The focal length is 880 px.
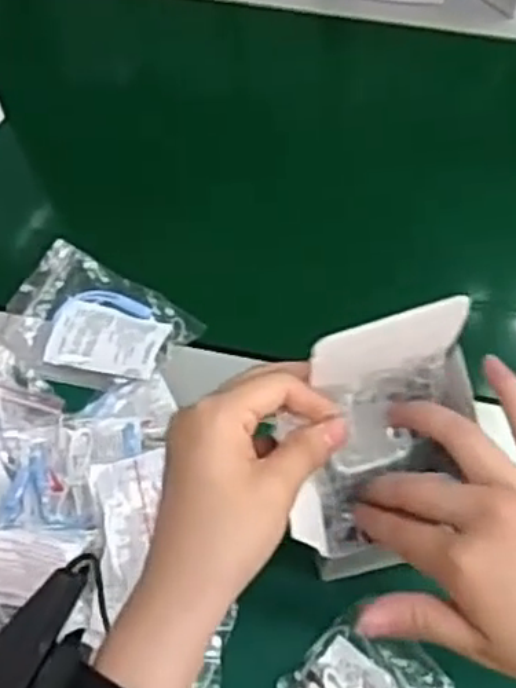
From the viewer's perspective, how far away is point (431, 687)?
54.0 cm

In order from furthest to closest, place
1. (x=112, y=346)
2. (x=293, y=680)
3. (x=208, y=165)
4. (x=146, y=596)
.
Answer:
(x=208, y=165), (x=112, y=346), (x=293, y=680), (x=146, y=596)

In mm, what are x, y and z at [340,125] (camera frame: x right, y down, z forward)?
(78, -206, 812)

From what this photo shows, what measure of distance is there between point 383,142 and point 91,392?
381mm

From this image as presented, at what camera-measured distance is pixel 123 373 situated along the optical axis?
23.06 inches

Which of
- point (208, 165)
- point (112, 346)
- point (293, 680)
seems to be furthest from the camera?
point (208, 165)

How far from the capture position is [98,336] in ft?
1.994

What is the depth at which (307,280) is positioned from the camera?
2.848 feet

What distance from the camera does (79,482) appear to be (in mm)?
569

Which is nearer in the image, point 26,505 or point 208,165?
point 26,505

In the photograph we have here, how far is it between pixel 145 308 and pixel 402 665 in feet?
0.924

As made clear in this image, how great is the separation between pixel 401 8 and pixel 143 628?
568mm

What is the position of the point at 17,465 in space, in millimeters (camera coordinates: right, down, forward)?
(-155, 77, 569)

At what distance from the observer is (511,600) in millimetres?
358

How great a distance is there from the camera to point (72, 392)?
2.004ft

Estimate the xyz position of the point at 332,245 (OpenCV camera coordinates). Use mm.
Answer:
(73, -98, 860)

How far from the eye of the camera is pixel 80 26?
0.930m

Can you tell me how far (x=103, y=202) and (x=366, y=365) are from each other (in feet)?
1.684

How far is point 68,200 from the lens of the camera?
0.845m

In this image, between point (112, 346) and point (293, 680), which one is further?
point (112, 346)

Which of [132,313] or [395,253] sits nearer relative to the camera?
[132,313]

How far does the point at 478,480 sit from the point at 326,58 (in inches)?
20.16

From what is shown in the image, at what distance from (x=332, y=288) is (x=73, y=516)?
397 mm
